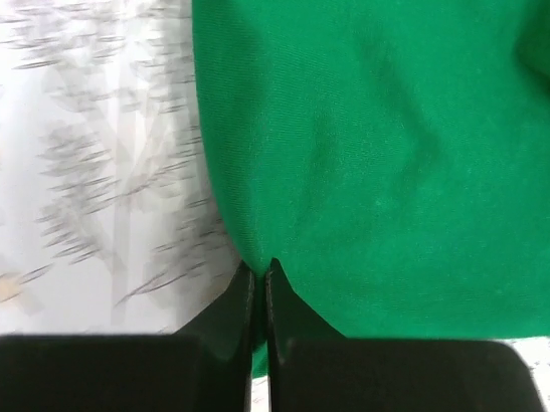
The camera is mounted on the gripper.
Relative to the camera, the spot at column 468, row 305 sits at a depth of 187 millimeters.
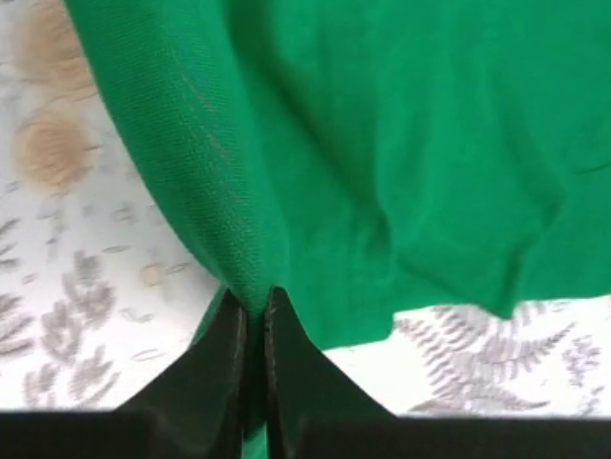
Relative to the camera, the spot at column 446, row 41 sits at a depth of 279 millimeters.
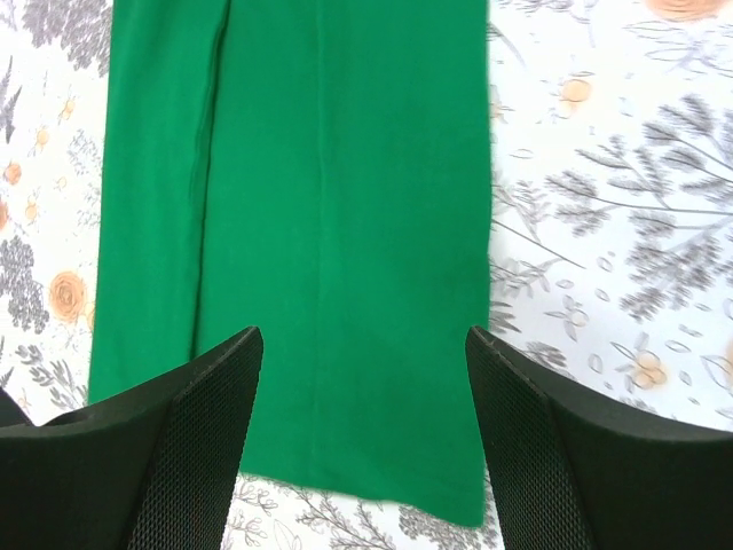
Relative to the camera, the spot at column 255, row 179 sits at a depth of 283 millimeters.
